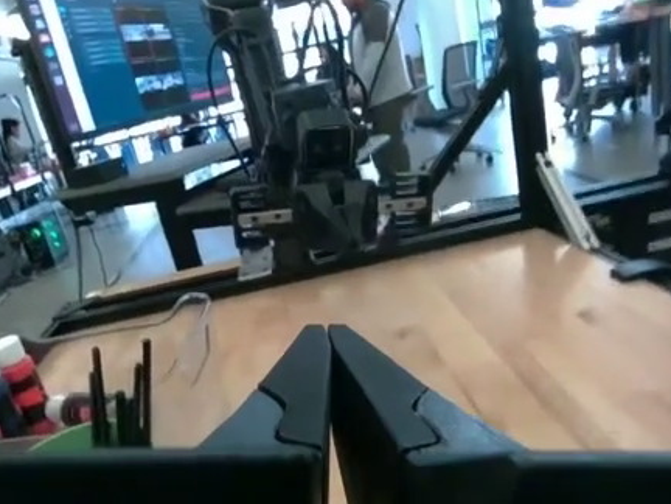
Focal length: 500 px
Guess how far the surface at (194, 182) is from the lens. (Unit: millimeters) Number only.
1201
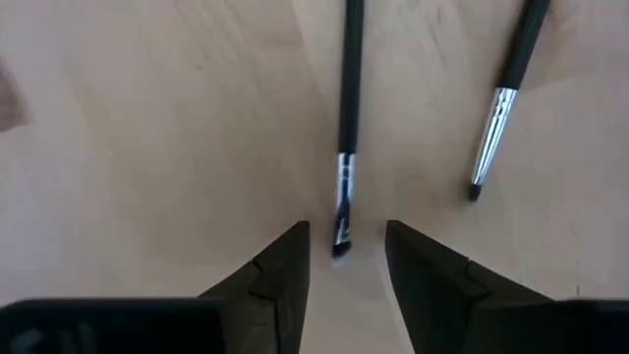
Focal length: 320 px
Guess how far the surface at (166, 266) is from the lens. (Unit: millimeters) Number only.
122
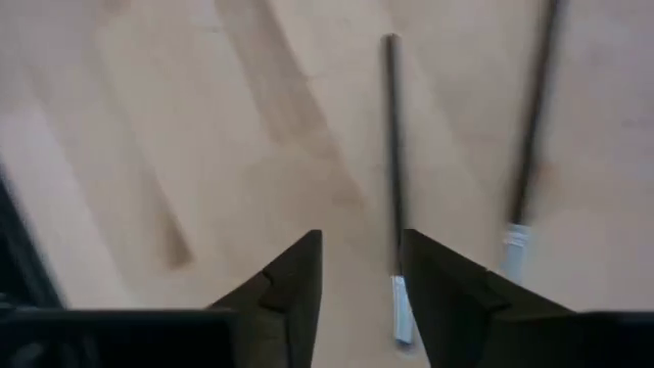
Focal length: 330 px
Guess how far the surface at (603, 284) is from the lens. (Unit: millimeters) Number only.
136
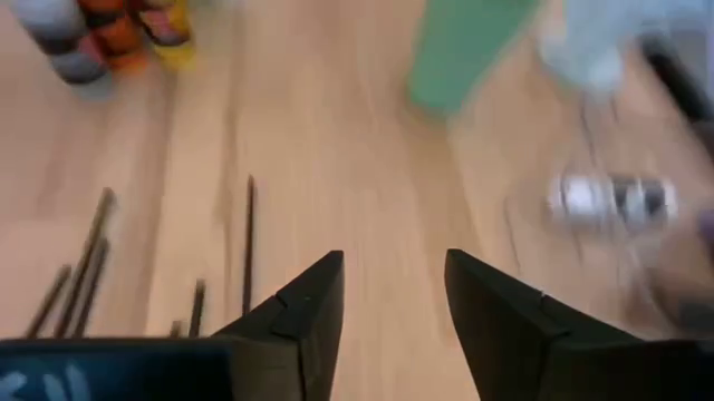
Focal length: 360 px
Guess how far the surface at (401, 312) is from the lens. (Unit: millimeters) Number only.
255
